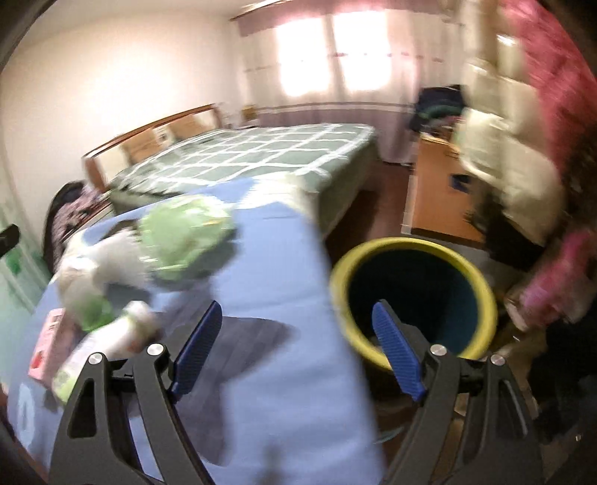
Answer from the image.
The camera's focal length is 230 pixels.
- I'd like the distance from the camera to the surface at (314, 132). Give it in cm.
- 181.2 cm
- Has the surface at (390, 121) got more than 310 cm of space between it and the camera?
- No
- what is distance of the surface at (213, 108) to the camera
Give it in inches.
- 103.9 in
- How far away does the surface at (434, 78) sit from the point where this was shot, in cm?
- 182.9 cm
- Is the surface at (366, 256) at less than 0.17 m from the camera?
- No
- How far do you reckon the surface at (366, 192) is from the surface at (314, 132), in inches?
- 31.7 in
